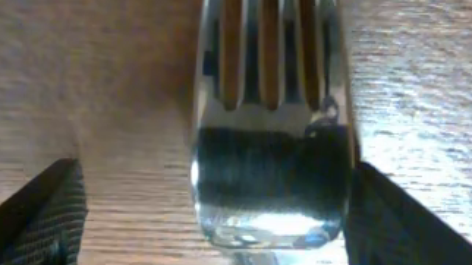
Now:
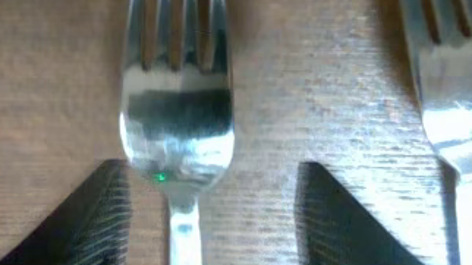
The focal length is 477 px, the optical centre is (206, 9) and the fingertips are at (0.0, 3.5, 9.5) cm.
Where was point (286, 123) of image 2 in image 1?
[363, 125]
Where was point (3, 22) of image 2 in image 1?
out of view
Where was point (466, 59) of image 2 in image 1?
out of view
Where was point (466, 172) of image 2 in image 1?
out of view
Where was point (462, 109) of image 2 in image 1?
out of view
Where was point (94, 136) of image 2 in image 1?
[103, 133]
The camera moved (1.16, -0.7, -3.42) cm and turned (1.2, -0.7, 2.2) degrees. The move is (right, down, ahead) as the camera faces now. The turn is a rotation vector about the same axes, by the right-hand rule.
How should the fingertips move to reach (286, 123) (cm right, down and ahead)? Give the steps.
Match in image 1: (363, 125)
Lens distortion: small
Corrected for the turn = (363, 125) rotated by (-1.2, 0.7, -2.2) degrees = (375, 130)
Parallax in x = 375 − 286 = 89 px
Pixels from centre = 375 − 206 = 169 px
Depth = (focal length × move right − pixels from centre × move ahead) ÷ parallax = (477 × 1.16 − 169 × (-3.42)) ÷ 89 = (553.32 − (-577.98)) ÷ 89 = 1131.3 ÷ 89 = 12.7 cm
Right of the camera = (x − centre x) × depth ÷ focal length = (286 − 206) × 12.7 ÷ 477 = 2.1 cm
Down from the camera = (y − centre y) × depth ÷ focal length = (123 − 9) × 12.7 ÷ 477 = 3.0 cm
Offset = (right, down, depth) − fingertips = (2.1, 3.0, 12.7) − (0.0, 3.5, 9.5) = (2.1, -0.5, 3.2) cm
If I closed now, would that point be between the fingertips? no
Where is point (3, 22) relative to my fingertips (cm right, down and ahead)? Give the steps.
Match in image 1: out of view, so can't triangulate
Estimated depth ≈ 12.2 cm
Right of the camera = (x − centre x) × depth ÷ focal length = (3 − 206) × 12.2 ÷ 477 = -5.2 cm
Down from the camera = (y − centre y) × depth ÷ focal length = (22 − 9) × 12.2 ÷ 477 = 0.3 cm
Offset = (right, down, depth) − fingertips = (-5.2, 0.3, 12.2) − (0.0, 3.5, 9.5) = (-5.2, -3.2, 2.7) cm
If I closed now, would that point be between the fingertips? no
